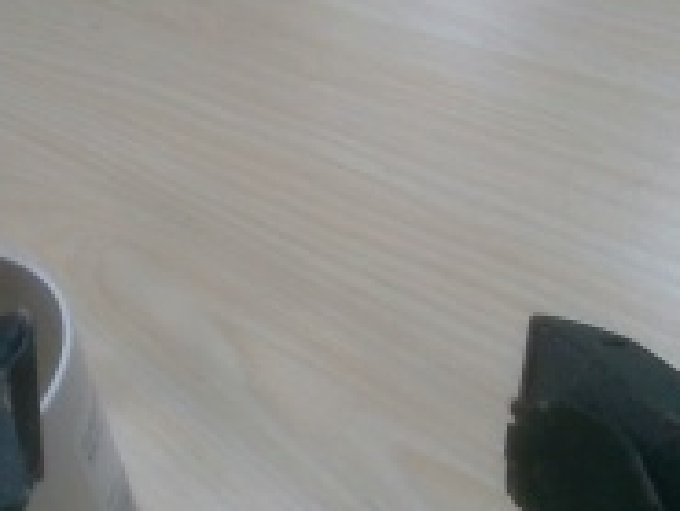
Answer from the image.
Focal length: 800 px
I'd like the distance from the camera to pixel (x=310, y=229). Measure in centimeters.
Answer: 33.6 centimeters
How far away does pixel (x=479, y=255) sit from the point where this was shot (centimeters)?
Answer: 31.9 centimeters
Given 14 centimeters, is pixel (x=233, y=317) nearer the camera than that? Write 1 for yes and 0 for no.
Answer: 0
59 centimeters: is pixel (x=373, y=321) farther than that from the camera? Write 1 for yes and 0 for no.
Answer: 0
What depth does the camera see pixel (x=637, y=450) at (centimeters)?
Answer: 8.2 centimeters
